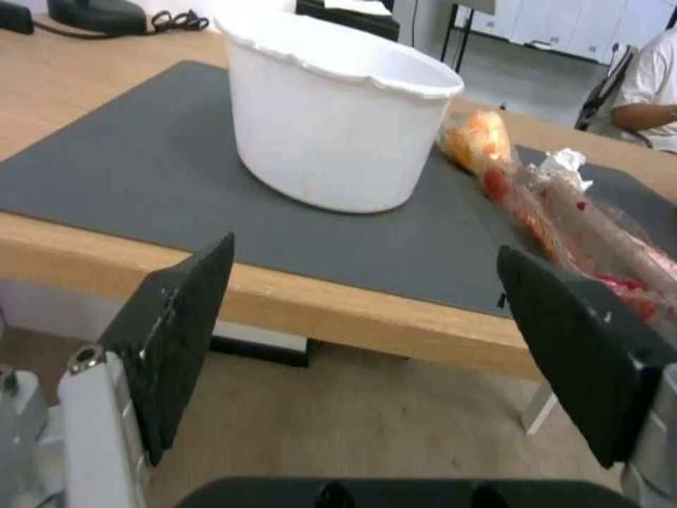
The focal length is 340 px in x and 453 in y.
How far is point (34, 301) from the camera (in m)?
1.06
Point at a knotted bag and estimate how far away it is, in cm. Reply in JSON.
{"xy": [479, 137], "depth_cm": 42.8}
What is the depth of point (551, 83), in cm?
280.6
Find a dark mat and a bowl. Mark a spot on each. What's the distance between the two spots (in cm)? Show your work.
Dark mat: at (141, 177), depth ≈ 28.6 cm
Bowl: at (338, 120), depth ≈ 26.0 cm
Offset across the image ≈ 16.8 cm
Depth offset = 28.6 - 26.0 = 2.6 cm
Straight-line distance = √(offset across the image² + depth offset²) = √(16.8² + 2.6²) = 17.0 cm
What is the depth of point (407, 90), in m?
0.25
